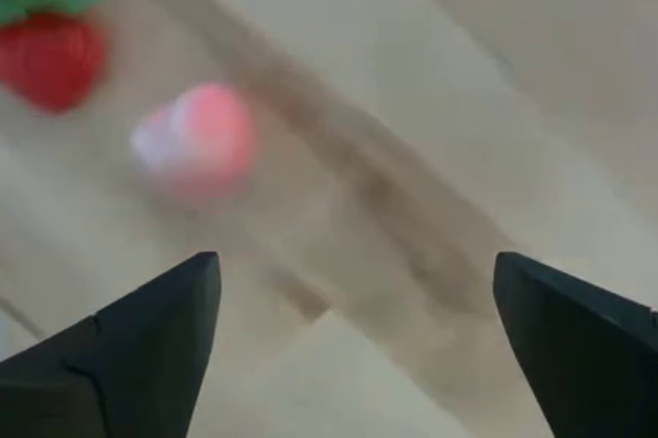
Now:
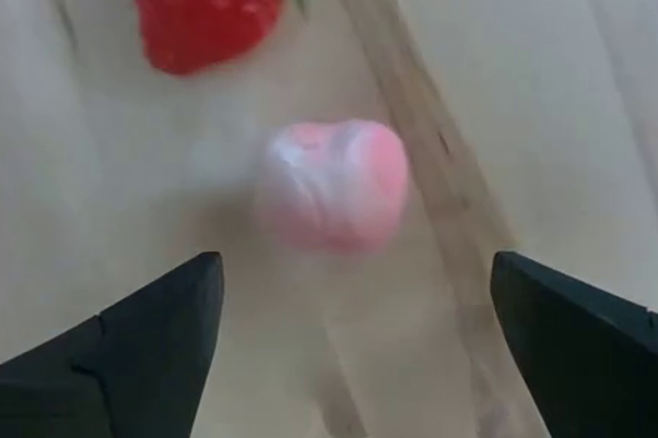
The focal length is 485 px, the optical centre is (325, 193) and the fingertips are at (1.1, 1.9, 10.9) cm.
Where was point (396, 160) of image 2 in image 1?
[216, 109]
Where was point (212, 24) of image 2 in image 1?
[54, 71]
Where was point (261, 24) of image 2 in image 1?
[87, 55]
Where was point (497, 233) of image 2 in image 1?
[363, 124]
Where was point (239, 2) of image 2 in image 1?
[60, 48]
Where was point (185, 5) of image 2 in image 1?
[24, 68]
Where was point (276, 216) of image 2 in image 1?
[160, 183]
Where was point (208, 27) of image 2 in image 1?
[51, 75]
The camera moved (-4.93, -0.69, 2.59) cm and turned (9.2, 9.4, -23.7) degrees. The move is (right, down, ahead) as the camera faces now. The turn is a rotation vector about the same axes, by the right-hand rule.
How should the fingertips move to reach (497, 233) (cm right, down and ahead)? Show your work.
In image 1: (363, 124)
Lens distortion: small
With the camera's turn undone = (363, 124) rotated by (-9.2, -9.4, 23.7) degrees = (294, 205)
Parallax in x = 294 - 497 = -203 px
Pixels from centre = 294 - 325 = -31 px
Depth = (focal length * move right - pixels from centre * move ahead) / parallax = (485 * (-4.93) - (-31) * 2.59) / (-203) = (-2391.05 - (-80.29)) / (-203) = -2310.76 / (-203) = 11.4 cm
Right of the camera = (x - centre x) * depth / focal length = (497 - 325) * 11.4 / 485 = 4.0 cm
Down from the camera = (y - centre y) * depth / focal length = (233 - 193) * 11.4 / 485 = 0.9 cm
Offset = (right, down, depth) - fingertips = (4.0, 0.9, 11.4) - (1.1, 1.9, 10.9) = (2.9, -1.0, 0.5) cm
Is that point where the fingertips would close? maybe
